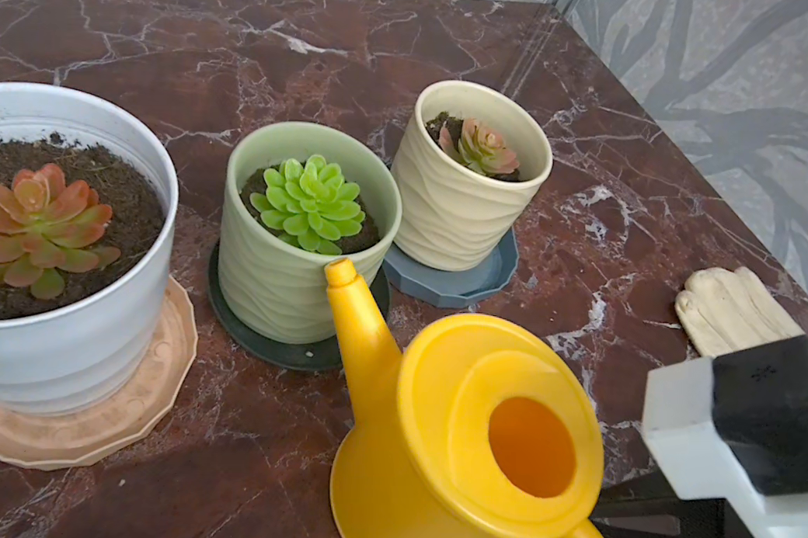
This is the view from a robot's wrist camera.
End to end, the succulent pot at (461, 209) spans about 13 cm.
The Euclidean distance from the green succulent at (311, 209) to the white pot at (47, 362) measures 15 cm.
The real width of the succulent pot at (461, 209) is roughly 9 cm.
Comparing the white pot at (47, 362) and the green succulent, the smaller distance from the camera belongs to the white pot.
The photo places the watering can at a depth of 19 cm.
